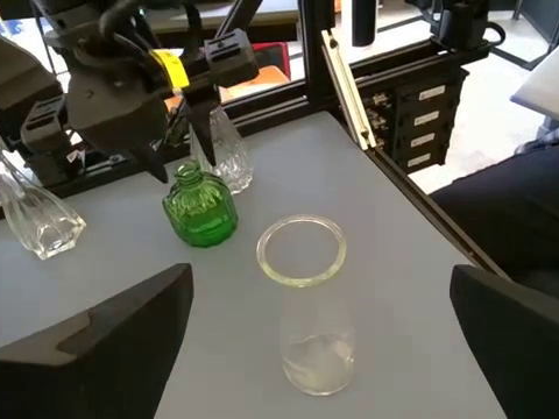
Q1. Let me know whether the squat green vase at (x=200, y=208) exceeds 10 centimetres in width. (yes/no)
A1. No

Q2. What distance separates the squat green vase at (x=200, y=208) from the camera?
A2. Roughly 0.362 metres from the viewpoint.

